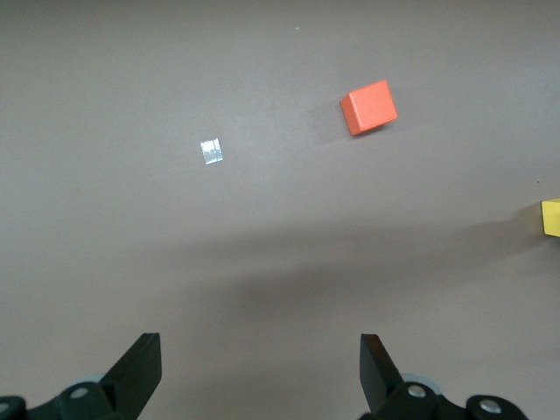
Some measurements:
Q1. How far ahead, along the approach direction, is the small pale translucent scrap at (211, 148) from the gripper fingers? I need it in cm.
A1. 30 centimetres

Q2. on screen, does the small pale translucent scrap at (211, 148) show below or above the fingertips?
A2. above

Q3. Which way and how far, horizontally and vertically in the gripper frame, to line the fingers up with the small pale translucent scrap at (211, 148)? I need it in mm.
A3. left 86 millimetres; up 124 millimetres

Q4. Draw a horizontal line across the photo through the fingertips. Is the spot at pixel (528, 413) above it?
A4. no

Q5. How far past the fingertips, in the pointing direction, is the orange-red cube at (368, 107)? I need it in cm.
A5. 26 centimetres

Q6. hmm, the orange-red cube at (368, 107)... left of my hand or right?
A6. right

